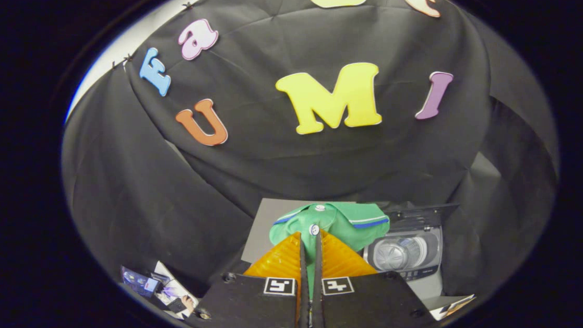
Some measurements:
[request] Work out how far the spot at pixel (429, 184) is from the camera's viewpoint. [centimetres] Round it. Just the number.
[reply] 86
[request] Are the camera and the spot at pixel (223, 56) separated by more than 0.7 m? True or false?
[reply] False.
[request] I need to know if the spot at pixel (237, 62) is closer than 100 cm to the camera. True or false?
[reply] True.
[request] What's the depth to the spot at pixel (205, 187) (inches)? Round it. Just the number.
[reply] 46
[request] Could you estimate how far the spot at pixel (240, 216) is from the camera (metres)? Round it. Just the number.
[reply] 1.42
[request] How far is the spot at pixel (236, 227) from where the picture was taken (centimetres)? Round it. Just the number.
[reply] 136
